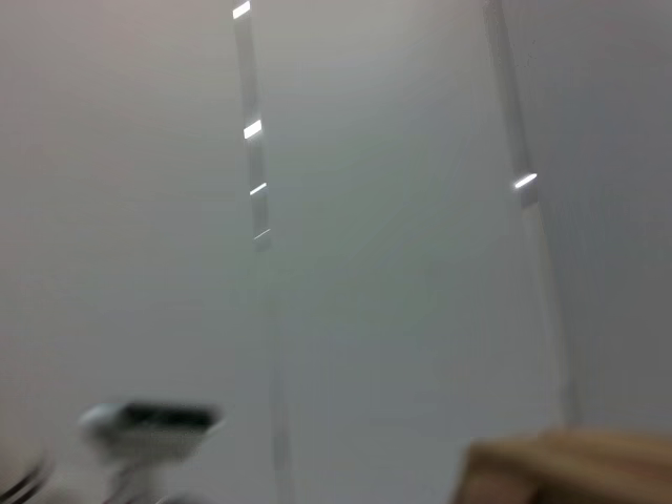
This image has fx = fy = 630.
pixel x=631, y=348 depth from viewpoint:
81 centimetres
depth of pixel x=56, y=242:
80 centimetres
pixel x=302, y=436 z distance from camera:
82 centimetres
pixel x=631, y=348 → pixel x=313, y=78 length:
57 centimetres
depth reading for pixel x=303, y=413:
83 centimetres
pixel x=2, y=88 distance from pixel x=303, y=413:
57 centimetres
pixel x=429, y=459 → pixel x=56, y=242 length:
56 centimetres
